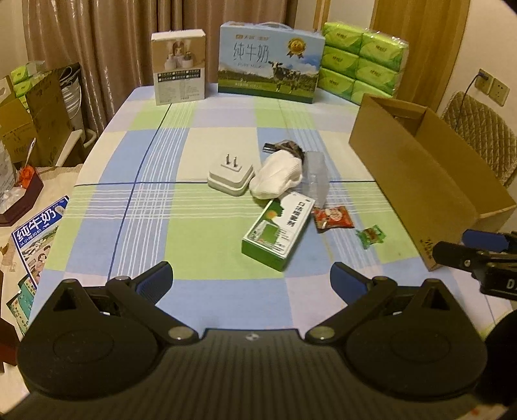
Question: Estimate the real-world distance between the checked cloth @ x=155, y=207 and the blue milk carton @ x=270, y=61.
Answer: 47 cm

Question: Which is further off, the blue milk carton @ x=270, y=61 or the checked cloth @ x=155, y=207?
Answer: the blue milk carton

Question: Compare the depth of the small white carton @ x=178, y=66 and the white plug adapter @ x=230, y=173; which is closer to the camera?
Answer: the white plug adapter

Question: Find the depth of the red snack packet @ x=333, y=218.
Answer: 33 cm

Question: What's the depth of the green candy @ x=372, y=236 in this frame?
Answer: 32 cm

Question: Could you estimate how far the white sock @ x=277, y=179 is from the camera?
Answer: 33 cm

